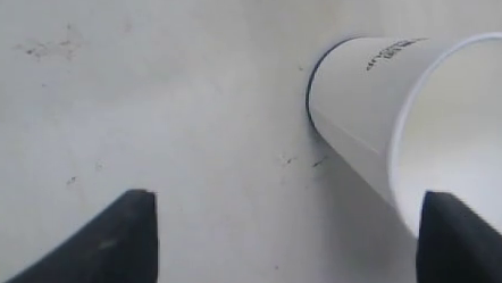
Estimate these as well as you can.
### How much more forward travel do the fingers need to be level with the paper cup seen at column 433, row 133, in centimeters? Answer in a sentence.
Ignoring sideways offset, the paper cup seen at column 433, row 133 is ahead of the fingertips along the gripper's axis by 12.8 cm.

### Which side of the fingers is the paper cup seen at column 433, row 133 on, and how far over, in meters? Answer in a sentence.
The left/right gap between the gripper fingers and the paper cup seen at column 433, row 133 measures 0.065 m right.

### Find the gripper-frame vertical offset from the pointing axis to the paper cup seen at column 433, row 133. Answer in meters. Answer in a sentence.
The gripper's vertical error to the paper cup seen at column 433, row 133, expressed in its own frame, is 0.039 m down.

